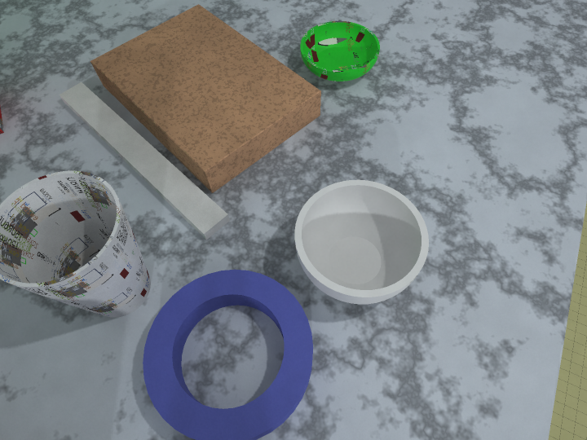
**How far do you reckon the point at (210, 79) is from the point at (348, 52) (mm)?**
161

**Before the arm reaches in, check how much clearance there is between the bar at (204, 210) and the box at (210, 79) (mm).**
8

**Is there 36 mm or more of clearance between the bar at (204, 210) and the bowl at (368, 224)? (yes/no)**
Yes.

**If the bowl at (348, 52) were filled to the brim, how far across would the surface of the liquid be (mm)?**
78

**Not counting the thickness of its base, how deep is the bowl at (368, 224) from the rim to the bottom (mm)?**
44

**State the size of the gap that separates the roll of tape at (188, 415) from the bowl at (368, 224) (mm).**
16

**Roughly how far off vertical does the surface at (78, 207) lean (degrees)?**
8

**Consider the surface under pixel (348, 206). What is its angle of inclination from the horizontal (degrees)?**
66

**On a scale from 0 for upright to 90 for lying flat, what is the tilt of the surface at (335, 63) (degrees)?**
90

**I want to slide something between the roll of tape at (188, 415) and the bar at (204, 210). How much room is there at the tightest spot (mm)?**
43

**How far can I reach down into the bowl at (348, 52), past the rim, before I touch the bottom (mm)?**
22

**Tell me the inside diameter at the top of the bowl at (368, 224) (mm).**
85

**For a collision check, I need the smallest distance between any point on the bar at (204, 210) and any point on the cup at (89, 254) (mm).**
50

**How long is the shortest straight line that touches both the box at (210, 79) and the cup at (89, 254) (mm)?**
81

